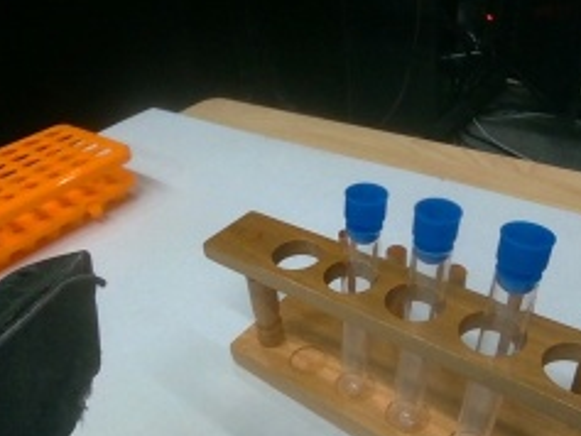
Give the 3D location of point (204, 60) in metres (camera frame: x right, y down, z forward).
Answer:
(-0.263, -0.484, 1.661)

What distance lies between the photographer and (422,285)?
195 mm

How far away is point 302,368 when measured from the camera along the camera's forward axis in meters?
0.273

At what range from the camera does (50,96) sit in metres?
1.169

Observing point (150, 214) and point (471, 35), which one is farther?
point (471, 35)

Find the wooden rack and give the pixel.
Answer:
(388,356)

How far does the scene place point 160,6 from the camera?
1454 mm

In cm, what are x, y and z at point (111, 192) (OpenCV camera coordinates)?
(-15.4, -2.2, 46.3)

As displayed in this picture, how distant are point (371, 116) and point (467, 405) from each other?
157.1 cm

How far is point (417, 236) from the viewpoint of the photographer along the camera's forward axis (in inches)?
7.25

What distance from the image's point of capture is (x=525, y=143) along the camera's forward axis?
1.821m

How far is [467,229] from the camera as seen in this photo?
1.253 ft

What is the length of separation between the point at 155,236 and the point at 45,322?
36.7 centimetres

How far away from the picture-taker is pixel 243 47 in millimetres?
1693

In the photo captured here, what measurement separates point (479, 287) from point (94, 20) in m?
1.194

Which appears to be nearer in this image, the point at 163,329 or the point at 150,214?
the point at 163,329

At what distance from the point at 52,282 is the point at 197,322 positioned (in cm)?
27.0

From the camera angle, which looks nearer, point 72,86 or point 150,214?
point 150,214
